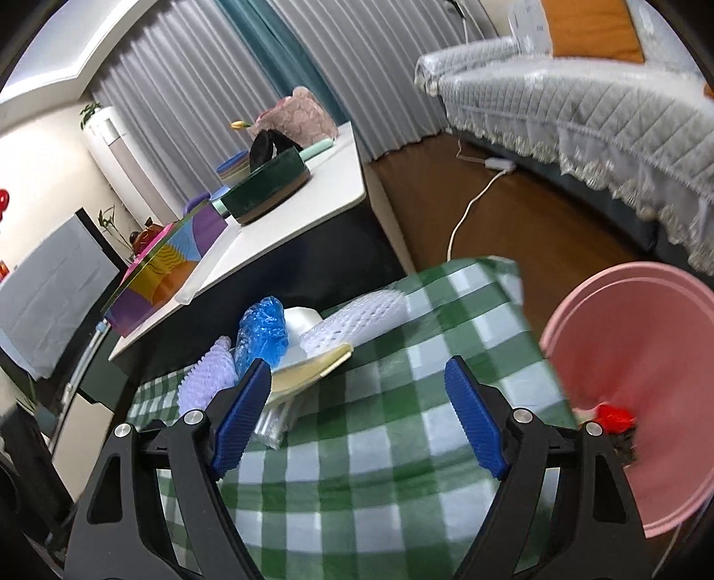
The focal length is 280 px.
[request] How far back from the lens is the surface at (220,304)?
A: 29.0 cm
B: 42.1 cm
C: 61.0 cm
[reply] A
[request] Quick one: depth of the surface at (273,210)?
A: 35.6 cm
B: 17.0 cm
[reply] A
[request] how far between the surface at (222,91) and the surface at (404,520)
A: 135.7 cm
B: 234.4 cm
[reply] B
[request] which is deeper the surface at (421,198) or the surface at (224,235)
A: the surface at (421,198)
B: the surface at (224,235)
[reply] A
[request] Tell me whether the surface at (404,520) is closer to the camera than the surface at (292,65).
A: Yes
B: No
[reply] A
[request] I'd like the distance from the camera to the surface at (222,91).
A: 305.5 cm
B: 1364.7 cm
C: 645.7 cm
D: 144.5 cm
[reply] D
[request] From the surface at (421,198), how far is the surface at (273,210)?
A: 41.6 cm
B: 193.6 cm
C: 89.8 cm
[reply] C
